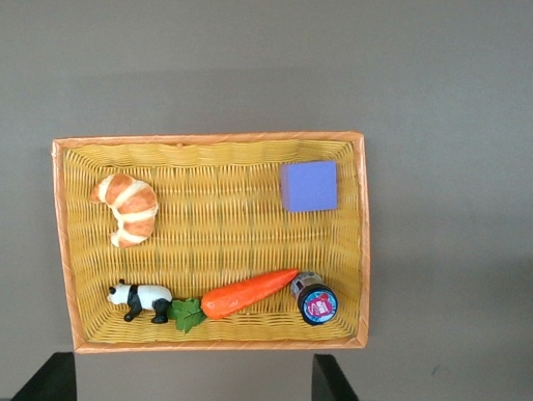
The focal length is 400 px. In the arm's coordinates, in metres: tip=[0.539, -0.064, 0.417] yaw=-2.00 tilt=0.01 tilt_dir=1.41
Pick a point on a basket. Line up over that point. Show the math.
Basket: at (226, 231)
Going straight down, the gripper lands at: (214, 243)
Offset right in the image ~ 0.018 m
Offset up in the image ~ 0.017 m
Image right, in the arm's axes = (cos(yaw), sin(yaw)) = (cos(-2.00), sin(-2.00)) = (-0.416, -0.909)
Image up, in the arm's axes = (-sin(yaw), cos(yaw)) = (0.909, -0.416)
Move = offset right * image right + offset up * image up = 0.018 * (-0.416, -0.909) + 0.017 * (0.909, -0.416) = (0.008, -0.023) m
New position = tip + move = (0.539, -0.064) + (0.008, -0.023) = (0.547, -0.087) m
Distance to move = sqrt(0.008**2 + (-0.023)**2) = 0.024 m
Lined up to begin with (within 0.02 m)? 0.024 >= 0.02, so no
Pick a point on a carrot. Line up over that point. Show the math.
Carrot: at (223, 301)
Going straight down, the gripper lands at: (214, 243)
Offset right in the image ~ 0.011 m
Offset up in the image ~ -0.076 m
Image right, in the arm's axes = (cos(yaw), sin(yaw)) = (cos(-2.00), sin(-2.00)) = (-0.416, -0.909)
Image up, in the arm's axes = (-sin(yaw), cos(yaw)) = (0.909, -0.416)
Move = offset right * image right + offset up * image up = 0.011 * (-0.416, -0.909) + (-0.076) * (0.909, -0.416) = (-0.074, 0.022) m
New position = tip + move = (0.539, -0.064) + (-0.074, 0.022) = (0.465, -0.042) m
Distance to move = sqrt((-0.074)**2 + 0.022**2) = 0.077 m
Lined up to begin with (within 0.02 m)? 0.077 >= 0.02, so no
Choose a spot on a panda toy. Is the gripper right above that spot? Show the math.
Panda toy: at (155, 298)
Going straight down, the gripper lands at: (214, 243)
Offset right in the image ~ -0.084 m
Offset up in the image ~ -0.071 m
Image right, in the arm's axes = (cos(yaw), sin(yaw)) = (cos(-2.00), sin(-2.00)) = (-0.416, -0.909)
Image up, in the arm's axes = (-sin(yaw), cos(yaw)) = (0.909, -0.416)
Move = offset right * image right + offset up * image up = -0.084 * (-0.416, -0.909) + (-0.071) * (0.909, -0.416) = (-0.030, 0.106) m
New position = tip + move = (0.539, -0.064) + (-0.030, 0.106) = (0.509, 0.042) m
Distance to move = sqrt((-0.030)**2 + 0.106**2) = 0.110 m
Lined up (within 0.02 m)? 0.110 >= 0.02, so no
